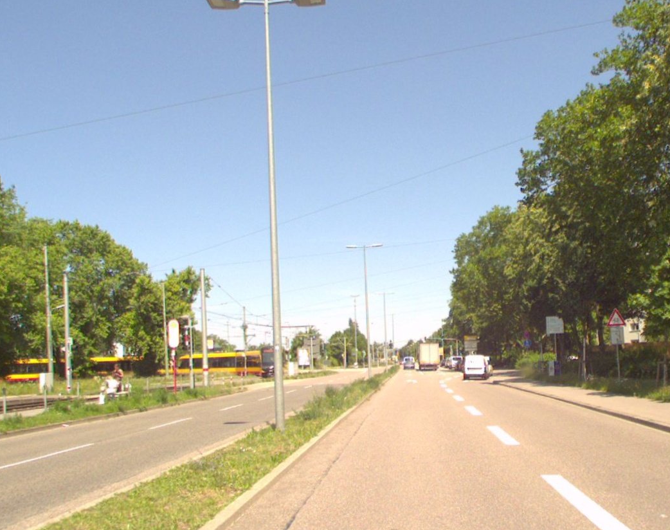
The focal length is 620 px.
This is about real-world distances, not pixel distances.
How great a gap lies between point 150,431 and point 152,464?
5.95m

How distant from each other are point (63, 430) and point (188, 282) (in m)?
59.8

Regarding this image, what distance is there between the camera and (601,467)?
811 centimetres

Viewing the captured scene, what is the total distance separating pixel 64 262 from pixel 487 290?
50.2m

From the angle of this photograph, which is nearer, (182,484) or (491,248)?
(182,484)

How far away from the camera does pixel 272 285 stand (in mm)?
12326

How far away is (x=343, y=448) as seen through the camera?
10.6 m

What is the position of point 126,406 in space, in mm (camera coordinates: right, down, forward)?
(-7720, 5330, 23947)

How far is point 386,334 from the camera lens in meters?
67.0

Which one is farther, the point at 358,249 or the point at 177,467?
the point at 358,249

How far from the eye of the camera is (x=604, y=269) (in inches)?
1320

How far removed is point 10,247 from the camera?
6693cm

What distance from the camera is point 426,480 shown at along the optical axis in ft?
24.9

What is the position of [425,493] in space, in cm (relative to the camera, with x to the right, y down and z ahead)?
(105, 258, 679)

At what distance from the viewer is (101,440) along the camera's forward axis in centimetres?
1483

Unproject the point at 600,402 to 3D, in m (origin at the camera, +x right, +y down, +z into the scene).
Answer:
(8.43, 4.22, 18.52)

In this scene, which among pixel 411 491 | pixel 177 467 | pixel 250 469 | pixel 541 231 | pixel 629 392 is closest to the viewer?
pixel 411 491

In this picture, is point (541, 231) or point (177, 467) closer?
point (177, 467)

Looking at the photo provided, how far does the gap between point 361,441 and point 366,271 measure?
28606 mm

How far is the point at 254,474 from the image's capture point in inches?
307

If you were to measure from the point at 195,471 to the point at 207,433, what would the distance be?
6603 millimetres

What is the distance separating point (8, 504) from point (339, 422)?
803cm

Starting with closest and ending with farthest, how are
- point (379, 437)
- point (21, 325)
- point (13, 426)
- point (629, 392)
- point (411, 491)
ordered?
point (411, 491) < point (379, 437) < point (13, 426) < point (629, 392) < point (21, 325)
